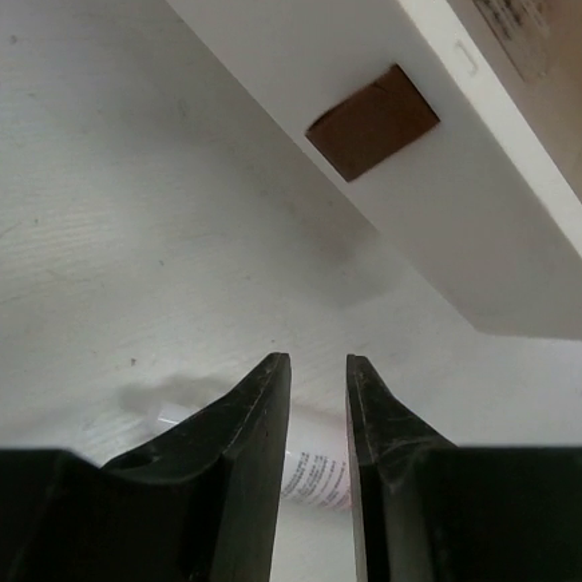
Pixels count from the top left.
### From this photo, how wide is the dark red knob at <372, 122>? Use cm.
around 2 centimetres

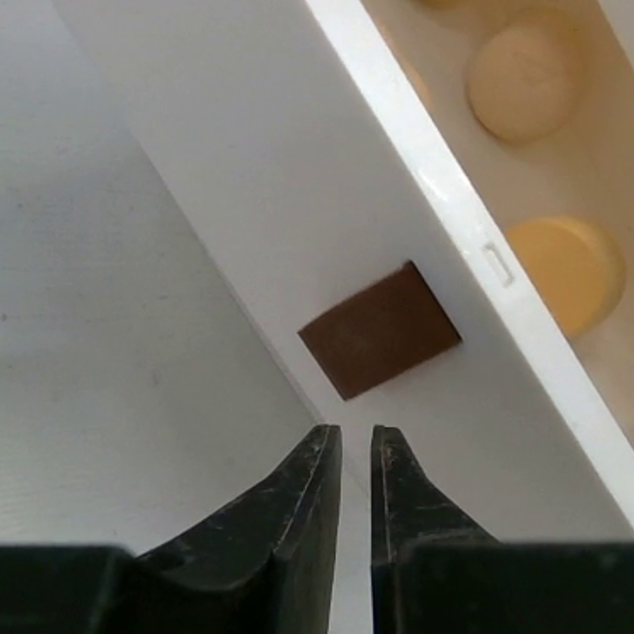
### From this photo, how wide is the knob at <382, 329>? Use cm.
around 2 centimetres

